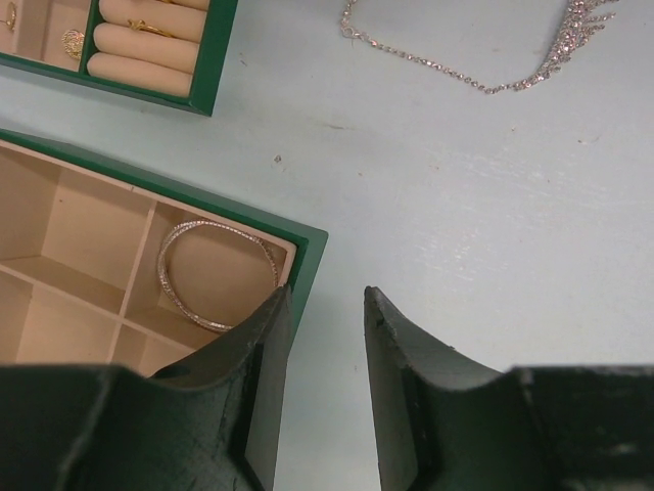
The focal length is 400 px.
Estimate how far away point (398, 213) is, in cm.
21.6
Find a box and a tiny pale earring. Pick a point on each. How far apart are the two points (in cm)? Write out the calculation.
Box: at (87, 219), depth ≈ 23.7 cm
Tiny pale earring: at (74, 38), depth ≈ 22.8 cm
Gap in the image plane ≈ 10.3 cm
Depth gap = 23.7 − 22.8 = 0.9 cm
Straight-line distance = √(gap in the image plane² + depth gap²) = √(10.3² + 0.9²) = 10.3 cm
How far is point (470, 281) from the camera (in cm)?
21.3
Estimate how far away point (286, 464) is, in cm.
23.7
